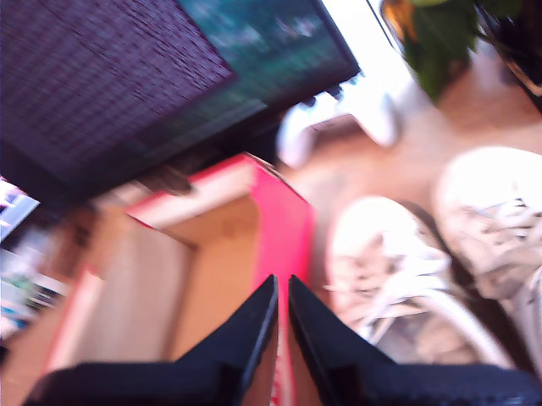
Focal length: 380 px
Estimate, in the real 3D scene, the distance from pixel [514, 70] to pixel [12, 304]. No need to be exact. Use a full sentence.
Measured in 3D, the distance from pixel [514, 70] to pixel [12, 304] is 85 cm.

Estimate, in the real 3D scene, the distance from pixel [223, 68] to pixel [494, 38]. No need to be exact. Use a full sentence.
Measured in 3D, the distance from pixel [223, 68] to pixel [494, 38] is 24 cm.

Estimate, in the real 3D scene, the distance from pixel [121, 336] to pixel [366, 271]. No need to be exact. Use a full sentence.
Measured in 3D, the distance from pixel [121, 336] to pixel [366, 271] is 30 cm.

